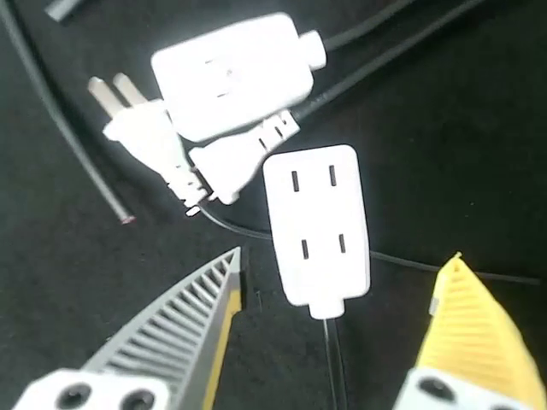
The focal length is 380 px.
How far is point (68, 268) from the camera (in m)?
0.16
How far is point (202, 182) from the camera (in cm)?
14.7
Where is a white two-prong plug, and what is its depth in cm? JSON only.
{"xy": [141, 128], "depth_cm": 14.0}
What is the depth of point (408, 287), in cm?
14.9
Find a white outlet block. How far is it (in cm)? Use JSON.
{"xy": [318, 224], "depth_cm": 12.3}
